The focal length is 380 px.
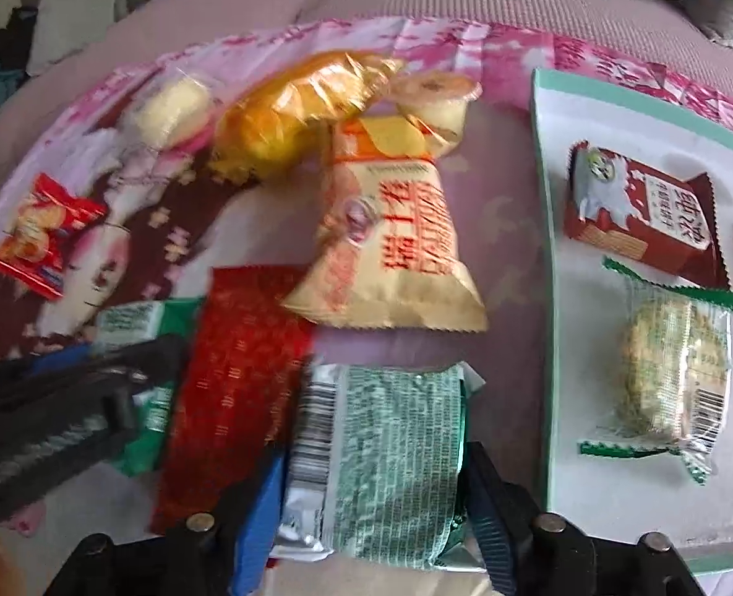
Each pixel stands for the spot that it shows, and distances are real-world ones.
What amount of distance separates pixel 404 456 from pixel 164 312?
11.1 centimetres

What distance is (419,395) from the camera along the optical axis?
0.10 m

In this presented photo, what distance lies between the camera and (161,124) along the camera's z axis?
0.20 metres

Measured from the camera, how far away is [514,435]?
0.12m

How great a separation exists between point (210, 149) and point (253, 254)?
0.10m

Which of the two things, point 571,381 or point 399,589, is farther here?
point 571,381

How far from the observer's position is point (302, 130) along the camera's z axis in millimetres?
164

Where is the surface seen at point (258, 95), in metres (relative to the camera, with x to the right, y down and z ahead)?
(-0.051, -0.098, 0.158)

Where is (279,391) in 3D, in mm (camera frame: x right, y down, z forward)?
(-31, 33, 131)

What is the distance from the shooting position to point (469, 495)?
0.294 ft

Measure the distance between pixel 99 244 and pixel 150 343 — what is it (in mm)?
134

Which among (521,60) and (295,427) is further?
(521,60)

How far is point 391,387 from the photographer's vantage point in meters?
0.11

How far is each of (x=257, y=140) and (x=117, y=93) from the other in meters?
0.31

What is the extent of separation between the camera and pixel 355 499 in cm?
9.1

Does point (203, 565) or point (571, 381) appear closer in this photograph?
point (203, 565)

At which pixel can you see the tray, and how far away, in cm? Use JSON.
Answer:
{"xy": [582, 346], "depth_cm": 12.5}

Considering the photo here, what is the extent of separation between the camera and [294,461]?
96mm
